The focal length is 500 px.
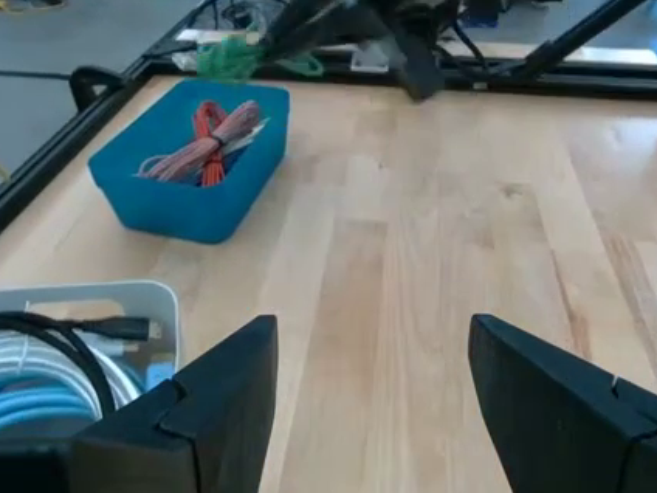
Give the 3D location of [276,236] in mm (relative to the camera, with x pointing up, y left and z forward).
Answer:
(9, 46, 442)

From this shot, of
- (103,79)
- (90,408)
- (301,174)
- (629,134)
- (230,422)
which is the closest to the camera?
(230,422)

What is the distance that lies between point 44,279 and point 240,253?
0.16 metres

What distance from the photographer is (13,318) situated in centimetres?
27.2

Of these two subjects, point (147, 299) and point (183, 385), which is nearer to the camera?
point (183, 385)

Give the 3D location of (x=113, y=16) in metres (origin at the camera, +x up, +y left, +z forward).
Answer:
(1.588, 1.481, 3.421)

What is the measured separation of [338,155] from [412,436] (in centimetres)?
31.7

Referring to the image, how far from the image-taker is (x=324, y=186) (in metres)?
0.49

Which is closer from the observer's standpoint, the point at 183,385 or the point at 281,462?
the point at 183,385

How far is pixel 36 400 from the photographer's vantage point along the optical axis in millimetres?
261

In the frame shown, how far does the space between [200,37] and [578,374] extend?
0.81m

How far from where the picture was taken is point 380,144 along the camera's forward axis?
0.55m

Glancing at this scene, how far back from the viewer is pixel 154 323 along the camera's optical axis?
0.31 meters

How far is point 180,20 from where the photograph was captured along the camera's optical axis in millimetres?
3327

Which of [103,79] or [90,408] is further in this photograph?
[103,79]

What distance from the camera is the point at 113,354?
298 millimetres

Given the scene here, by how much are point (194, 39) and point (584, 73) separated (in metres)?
0.56

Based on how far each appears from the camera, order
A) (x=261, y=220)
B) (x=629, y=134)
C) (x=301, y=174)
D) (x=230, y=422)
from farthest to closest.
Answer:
(x=629, y=134), (x=301, y=174), (x=261, y=220), (x=230, y=422)

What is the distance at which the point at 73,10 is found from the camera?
350.9cm

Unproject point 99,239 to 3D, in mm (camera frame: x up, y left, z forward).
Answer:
(6, 202, 440)

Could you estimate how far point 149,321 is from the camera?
30.5cm

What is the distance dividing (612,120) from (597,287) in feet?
0.97
